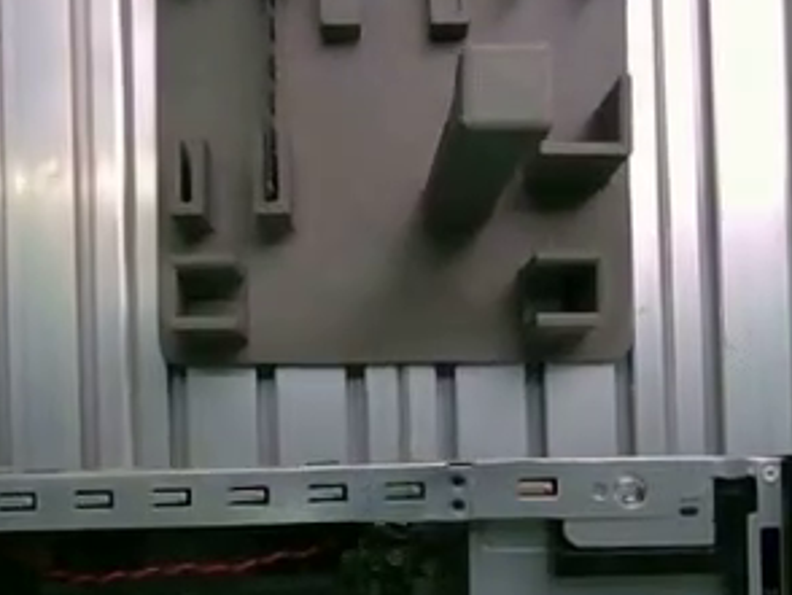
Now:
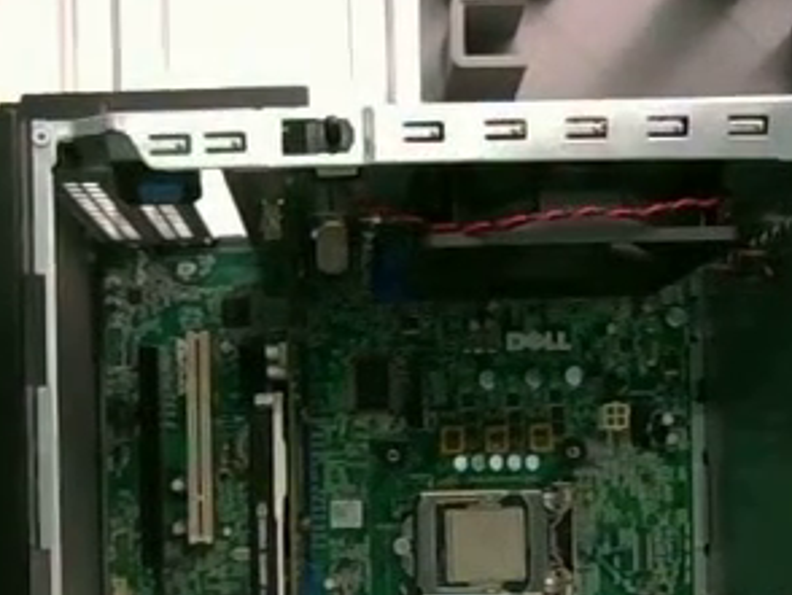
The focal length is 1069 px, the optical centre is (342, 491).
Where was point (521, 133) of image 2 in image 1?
[109, 502]
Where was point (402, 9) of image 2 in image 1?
[141, 251]
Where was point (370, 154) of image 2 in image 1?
out of view
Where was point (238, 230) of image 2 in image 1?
out of view
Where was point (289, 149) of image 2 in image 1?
out of view
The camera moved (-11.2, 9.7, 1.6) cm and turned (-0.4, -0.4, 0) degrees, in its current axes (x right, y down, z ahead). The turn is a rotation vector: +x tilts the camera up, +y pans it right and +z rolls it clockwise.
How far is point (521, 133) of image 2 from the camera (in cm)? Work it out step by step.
In image 1: (109, 502)
Lens distortion: small
Corrected for the turn = (109, 502) rotated by (0.4, 0.4, 0) degrees = (117, 495)
Shift in x = 117 − 521 = -404 px
Pixels from centre = 117 − 342 = -225 px
Depth = (focal length × move right − pixels from centre × move ahead) ÷ shift = (1069 × (-11.2) − (-225) × 1.6) ÷ (-404) = (-11972.8 − (-360)) ÷ (-404) = -11612.8 ÷ (-404) = 28.7 cm
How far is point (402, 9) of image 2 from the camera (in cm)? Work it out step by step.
In image 1: (141, 251)
Lens distortion: small
Corrected for the turn = (141, 251) rotated by (0.4, 0.4, 0) degrees = (148, 243)
Shift in x = 148 − 402 = -254 px
Pixels from centre = 148 − 342 = -194 px
Depth = (focal length × move right − pixels from centre × move ahead) ÷ shift = (1069 × (-11.2) − (-194) × 1.6) ÷ (-254) = (-11972.8 − (-310.4)) ÷ (-254) = -11662.4 ÷ (-254) = 45.9 cm
